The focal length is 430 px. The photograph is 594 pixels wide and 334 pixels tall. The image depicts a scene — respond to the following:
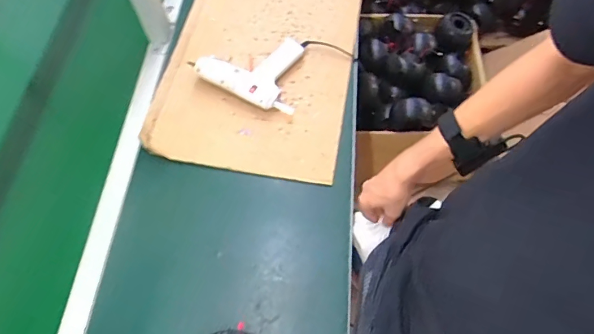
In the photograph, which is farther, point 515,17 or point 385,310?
point 515,17

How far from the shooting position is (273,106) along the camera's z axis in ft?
2.64

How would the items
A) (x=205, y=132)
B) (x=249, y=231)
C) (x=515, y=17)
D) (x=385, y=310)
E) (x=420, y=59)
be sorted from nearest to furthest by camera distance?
(x=385, y=310) → (x=249, y=231) → (x=205, y=132) → (x=420, y=59) → (x=515, y=17)

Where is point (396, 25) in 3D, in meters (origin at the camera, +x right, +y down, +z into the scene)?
(0.338, -0.483, 1.464)

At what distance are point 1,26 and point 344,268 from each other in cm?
101.6

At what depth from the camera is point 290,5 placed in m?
0.95

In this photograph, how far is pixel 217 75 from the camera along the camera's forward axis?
81.4cm

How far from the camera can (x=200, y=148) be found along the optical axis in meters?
0.78

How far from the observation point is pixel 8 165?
1.11 meters

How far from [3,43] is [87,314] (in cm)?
77.7

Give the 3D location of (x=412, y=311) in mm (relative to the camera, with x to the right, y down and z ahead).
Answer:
(114, 143, 423)

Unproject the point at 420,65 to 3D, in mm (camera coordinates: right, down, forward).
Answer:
(389, -318, 1345)

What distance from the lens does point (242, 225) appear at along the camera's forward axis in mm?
722

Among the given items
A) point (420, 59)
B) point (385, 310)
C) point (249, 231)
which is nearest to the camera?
point (385, 310)

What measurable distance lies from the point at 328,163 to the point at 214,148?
0.21 m

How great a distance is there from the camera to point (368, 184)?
63.6 centimetres

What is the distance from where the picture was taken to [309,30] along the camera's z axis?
922 millimetres

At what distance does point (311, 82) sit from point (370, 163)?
0.52 meters

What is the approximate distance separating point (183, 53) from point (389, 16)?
845 millimetres

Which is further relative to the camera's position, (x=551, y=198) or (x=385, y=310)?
(x=385, y=310)

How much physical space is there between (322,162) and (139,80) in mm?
421

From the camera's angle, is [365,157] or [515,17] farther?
[515,17]

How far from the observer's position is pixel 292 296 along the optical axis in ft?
2.20
